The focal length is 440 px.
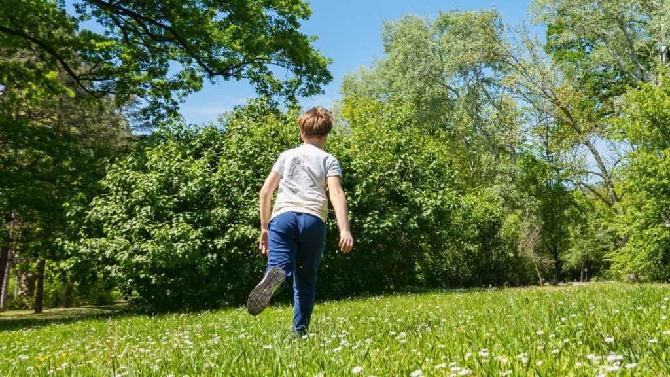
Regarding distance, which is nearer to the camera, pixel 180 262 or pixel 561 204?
pixel 180 262

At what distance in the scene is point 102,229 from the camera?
1305 centimetres

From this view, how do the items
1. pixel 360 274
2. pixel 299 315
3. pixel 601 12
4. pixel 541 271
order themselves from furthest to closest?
pixel 541 271
pixel 601 12
pixel 360 274
pixel 299 315

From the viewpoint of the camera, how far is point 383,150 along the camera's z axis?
1529cm

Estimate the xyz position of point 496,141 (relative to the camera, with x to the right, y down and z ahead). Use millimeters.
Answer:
(11370, -3285, 31047)

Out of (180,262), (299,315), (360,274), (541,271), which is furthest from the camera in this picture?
(541,271)

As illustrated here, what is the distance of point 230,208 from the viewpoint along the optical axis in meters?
12.9

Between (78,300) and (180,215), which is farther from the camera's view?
(78,300)

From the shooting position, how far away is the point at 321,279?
13523 millimetres

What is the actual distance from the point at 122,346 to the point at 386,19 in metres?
33.2

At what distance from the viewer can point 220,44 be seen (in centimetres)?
1571

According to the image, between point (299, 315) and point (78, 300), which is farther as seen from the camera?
point (78, 300)

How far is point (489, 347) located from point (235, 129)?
12.6m

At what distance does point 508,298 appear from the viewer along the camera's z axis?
22.9 feet

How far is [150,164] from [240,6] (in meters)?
6.27

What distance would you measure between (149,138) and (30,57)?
8.19 m

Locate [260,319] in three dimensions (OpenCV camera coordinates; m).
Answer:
(-1.13, 2.00, 6.75)

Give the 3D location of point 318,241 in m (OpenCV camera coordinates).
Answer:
(-0.15, 0.49, 4.09)

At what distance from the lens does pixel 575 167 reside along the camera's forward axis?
28203 mm

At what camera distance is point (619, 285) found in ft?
33.3

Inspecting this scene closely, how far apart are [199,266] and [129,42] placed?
9.28m

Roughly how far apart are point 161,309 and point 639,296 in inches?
469

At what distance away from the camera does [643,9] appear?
23031 mm
